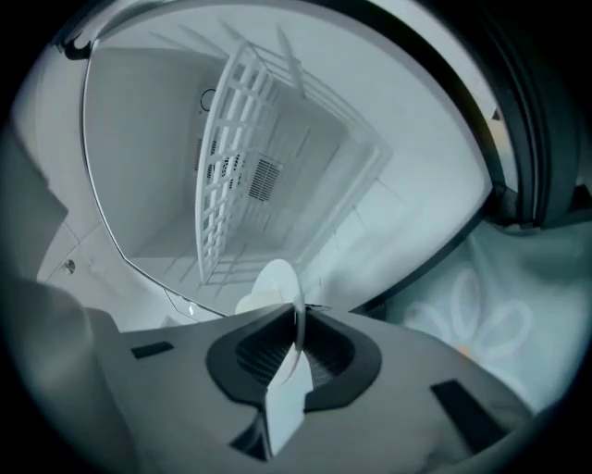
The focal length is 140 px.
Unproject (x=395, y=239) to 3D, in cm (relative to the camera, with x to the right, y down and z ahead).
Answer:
(11.1, 0.4, 13.9)

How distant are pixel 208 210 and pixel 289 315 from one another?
0.485ft

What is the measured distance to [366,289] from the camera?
0.504ft

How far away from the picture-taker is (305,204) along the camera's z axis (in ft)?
0.998

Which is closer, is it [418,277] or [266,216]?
[418,277]

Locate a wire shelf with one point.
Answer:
(227,175)

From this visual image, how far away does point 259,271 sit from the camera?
327 millimetres

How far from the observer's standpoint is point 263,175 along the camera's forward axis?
0.889ft

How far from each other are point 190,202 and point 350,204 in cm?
39.2

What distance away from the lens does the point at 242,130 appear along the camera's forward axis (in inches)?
5.16

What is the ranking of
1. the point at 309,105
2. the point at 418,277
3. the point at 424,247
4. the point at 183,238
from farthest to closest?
the point at 183,238 → the point at 309,105 → the point at 418,277 → the point at 424,247

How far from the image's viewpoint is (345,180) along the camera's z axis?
26.1cm

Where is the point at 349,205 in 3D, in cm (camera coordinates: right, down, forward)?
(10.3, -5.9, 26.1)

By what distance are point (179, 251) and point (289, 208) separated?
270mm

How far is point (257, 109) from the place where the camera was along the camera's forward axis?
0.443 ft

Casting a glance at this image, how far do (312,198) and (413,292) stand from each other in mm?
244

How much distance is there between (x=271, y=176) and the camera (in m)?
0.272

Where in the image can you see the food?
(248,302)

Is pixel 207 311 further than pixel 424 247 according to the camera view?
Yes
